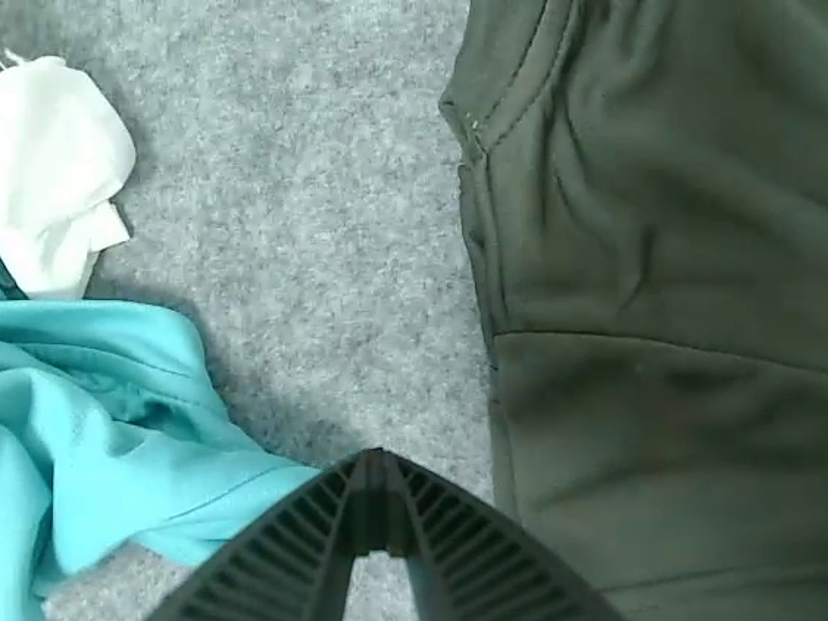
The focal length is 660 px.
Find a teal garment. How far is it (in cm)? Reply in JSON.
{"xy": [99, 442], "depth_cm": 16.7}
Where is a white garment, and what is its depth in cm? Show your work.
Pixel: (47, 153)
Endpoints: (46, 58), (46, 297)
Span in the image = 297 - 58 = 239 px
Actual span ≈ 6.9 cm
Distance from the camera = focal length · actual span / span in the image = 660 · 6.9 / 239 = 19.1 cm
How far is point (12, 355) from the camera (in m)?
0.189
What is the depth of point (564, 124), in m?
0.190
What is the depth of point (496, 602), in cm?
8.9
